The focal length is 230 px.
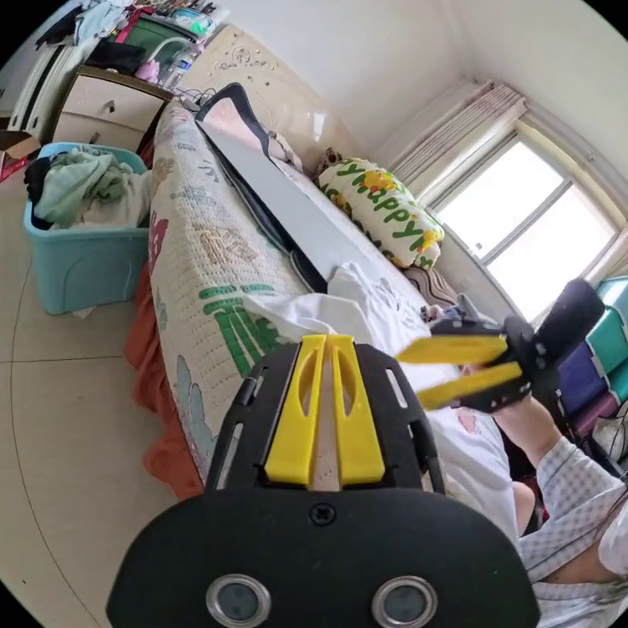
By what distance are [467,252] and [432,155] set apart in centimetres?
97.7

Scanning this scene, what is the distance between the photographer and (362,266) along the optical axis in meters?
0.565

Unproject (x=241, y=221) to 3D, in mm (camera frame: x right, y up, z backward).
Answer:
(-107, 136, -324)

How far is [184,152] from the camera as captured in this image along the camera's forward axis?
0.402m

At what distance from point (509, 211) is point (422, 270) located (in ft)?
3.971

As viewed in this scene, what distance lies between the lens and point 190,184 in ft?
1.055

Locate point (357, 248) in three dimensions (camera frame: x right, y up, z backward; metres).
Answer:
(0.140, 0.215, -0.740)

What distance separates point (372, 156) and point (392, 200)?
1.097 m

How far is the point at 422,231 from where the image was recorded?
138.7 cm

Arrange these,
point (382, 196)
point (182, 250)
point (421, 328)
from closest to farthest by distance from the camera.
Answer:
point (182, 250)
point (421, 328)
point (382, 196)

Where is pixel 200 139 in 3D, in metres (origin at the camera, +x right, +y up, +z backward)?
(-0.323, 0.490, -0.515)

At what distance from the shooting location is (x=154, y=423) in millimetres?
425

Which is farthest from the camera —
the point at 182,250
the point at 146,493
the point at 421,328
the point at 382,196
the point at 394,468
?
the point at 382,196

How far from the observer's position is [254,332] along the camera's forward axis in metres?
0.194

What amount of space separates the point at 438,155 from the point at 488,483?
2.411 metres

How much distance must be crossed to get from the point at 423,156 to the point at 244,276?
7.756 ft

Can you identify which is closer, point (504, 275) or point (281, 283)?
point (281, 283)

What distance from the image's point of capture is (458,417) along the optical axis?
0.328 meters

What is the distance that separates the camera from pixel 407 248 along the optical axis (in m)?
1.427

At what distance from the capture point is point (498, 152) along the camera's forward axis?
1.584 m

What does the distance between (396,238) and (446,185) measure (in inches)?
44.22

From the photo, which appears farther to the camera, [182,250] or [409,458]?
[182,250]

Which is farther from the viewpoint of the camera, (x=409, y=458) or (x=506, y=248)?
(x=506, y=248)
